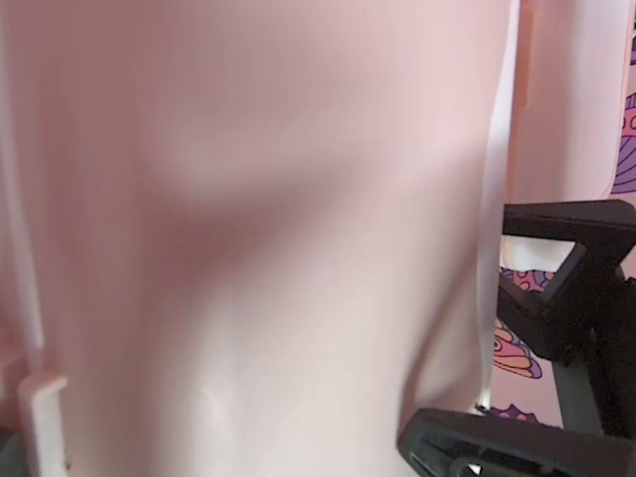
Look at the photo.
(1) Is point 635,151 set back farther from the camera than point 80,367? Answer yes or no.
Solution: yes
(2) How far away from the viewer does point 482,87 sit in cm? Roughly is fine.
Solution: Point 482,87 appears at a camera distance of 16 centimeters.
(3) From where this photo was taken, how far away is point 211,475 in cm? Roughly is fine.
Solution: The range from the camera to point 211,475 is 11 centimeters.
